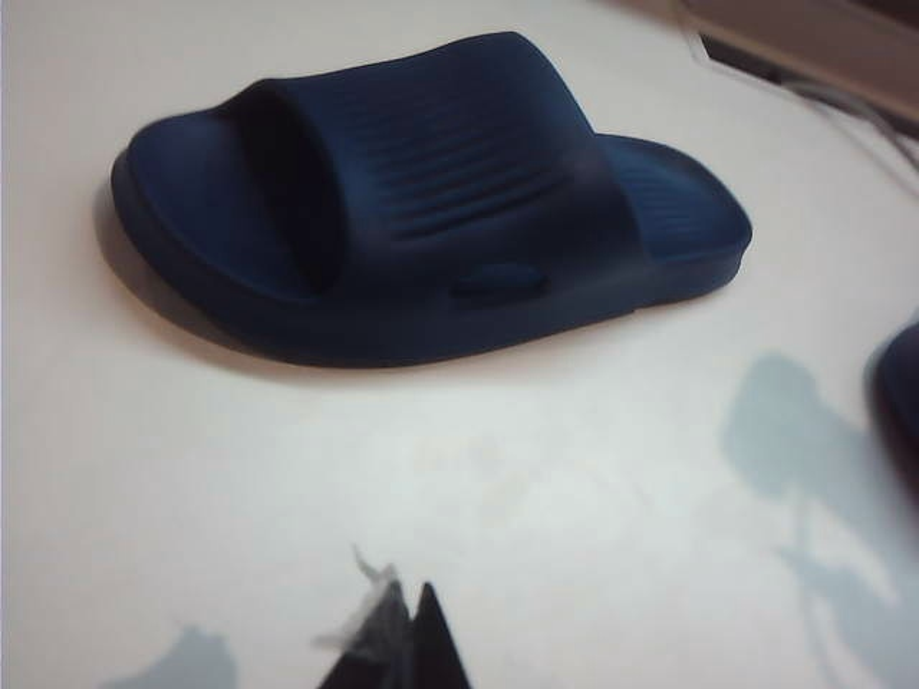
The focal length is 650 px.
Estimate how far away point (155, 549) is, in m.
0.163
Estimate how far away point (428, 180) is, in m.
0.203
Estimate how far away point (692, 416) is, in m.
0.261
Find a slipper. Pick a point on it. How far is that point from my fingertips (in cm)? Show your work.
Where the fingertips would meet: pixel (408, 607), depth ≈ 9.5 cm
Slipper: pixel (431, 201), depth ≈ 20.2 cm
Forward = object depth - fingertip depth = 20.2 - 9.5 = 10.7 cm
Right of the fingertips ≈ -0.3 cm
Down from the fingertips ≈ -8.3 cm
Distance = √(forward² + right² + down²) = √(10.7² + (-0.3)² + (-8.3)²) = 13.5 cm
